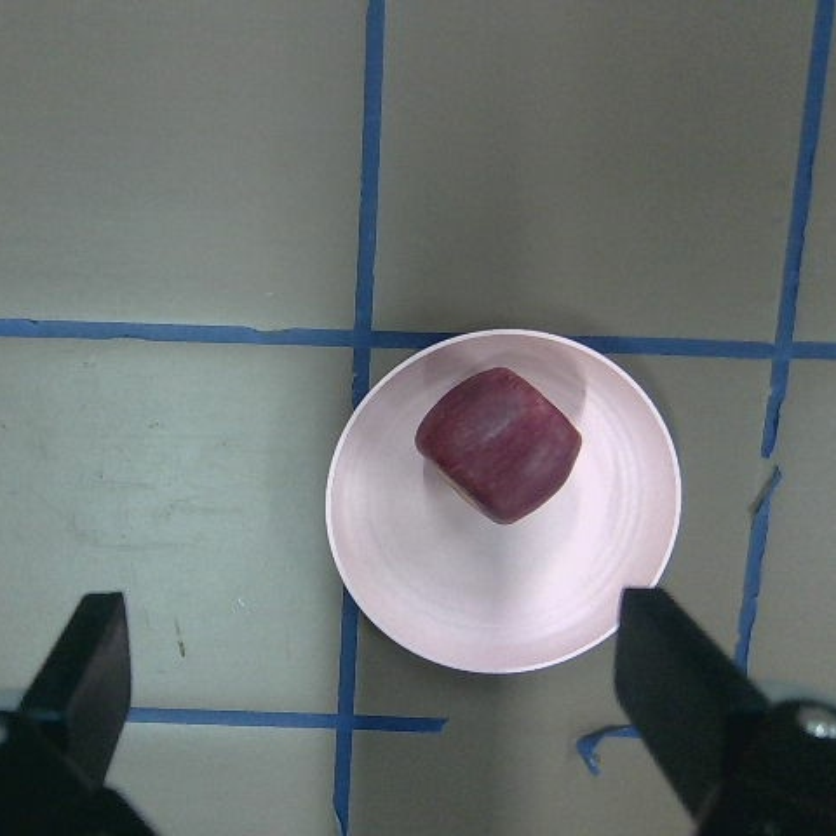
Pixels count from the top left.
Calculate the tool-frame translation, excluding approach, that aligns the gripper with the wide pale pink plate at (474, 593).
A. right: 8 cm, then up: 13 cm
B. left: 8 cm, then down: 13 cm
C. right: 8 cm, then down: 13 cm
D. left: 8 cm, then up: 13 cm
C. right: 8 cm, then down: 13 cm
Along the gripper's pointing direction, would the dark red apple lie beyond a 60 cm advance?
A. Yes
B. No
B. No
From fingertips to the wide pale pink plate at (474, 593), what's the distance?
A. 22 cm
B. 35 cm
B. 35 cm
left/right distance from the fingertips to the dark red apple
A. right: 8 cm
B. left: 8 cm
A. right: 8 cm
